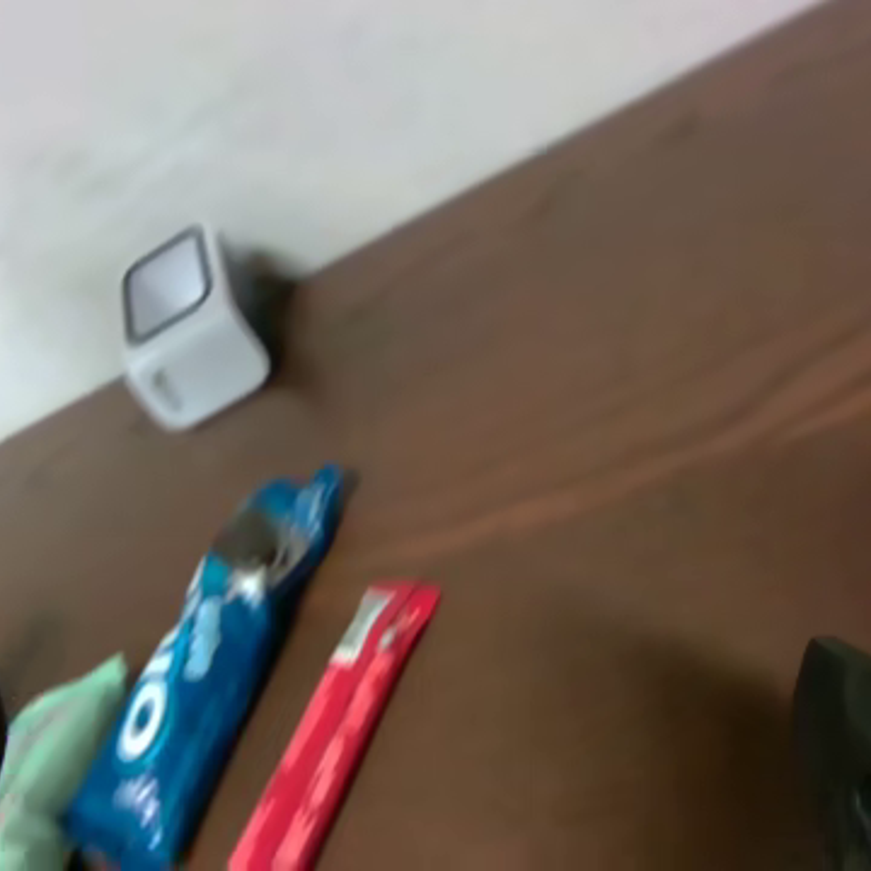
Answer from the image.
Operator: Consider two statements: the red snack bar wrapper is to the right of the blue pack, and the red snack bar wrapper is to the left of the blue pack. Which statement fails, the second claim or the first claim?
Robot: the second claim
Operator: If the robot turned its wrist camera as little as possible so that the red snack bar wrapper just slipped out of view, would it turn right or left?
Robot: right
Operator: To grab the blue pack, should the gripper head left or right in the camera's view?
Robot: left
